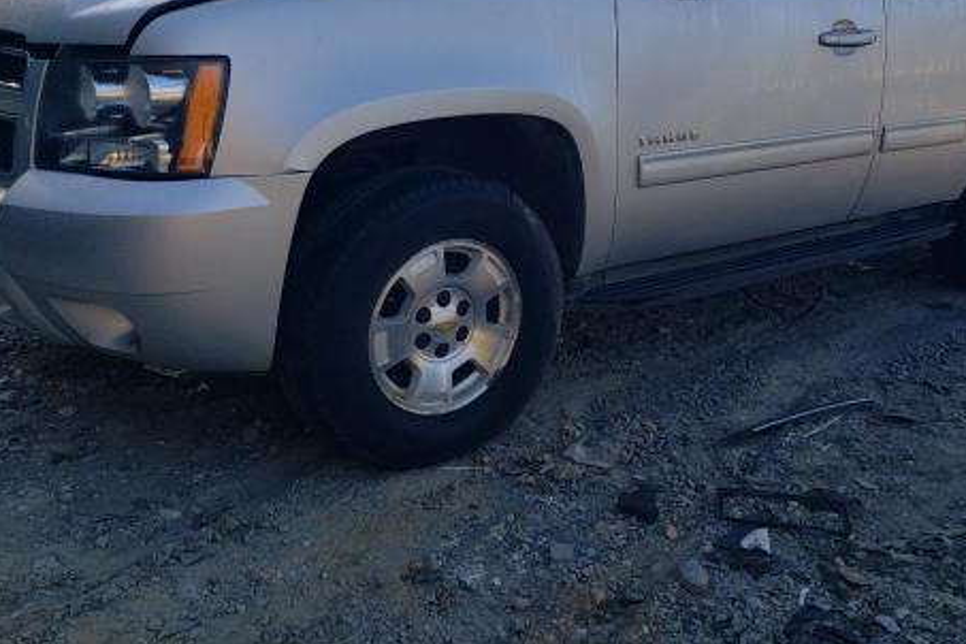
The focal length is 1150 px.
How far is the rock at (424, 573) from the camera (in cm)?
286.3
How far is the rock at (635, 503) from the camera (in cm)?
320.5
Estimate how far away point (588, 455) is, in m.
3.54
